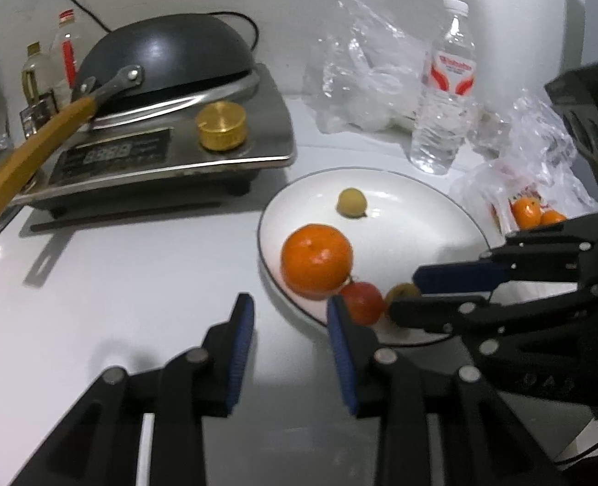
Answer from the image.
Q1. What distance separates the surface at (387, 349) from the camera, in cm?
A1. About 8.1 cm from the camera.

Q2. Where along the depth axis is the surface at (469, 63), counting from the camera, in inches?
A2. It's roughly 8.7 in from the lens.

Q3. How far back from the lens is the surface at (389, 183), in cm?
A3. That's 25.0 cm.

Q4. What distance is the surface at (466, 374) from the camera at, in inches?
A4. Approximately 2.5 in.

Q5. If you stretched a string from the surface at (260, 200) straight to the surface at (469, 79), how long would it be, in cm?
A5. Close to 27.3 cm.

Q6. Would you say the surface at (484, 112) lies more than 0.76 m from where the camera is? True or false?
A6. false

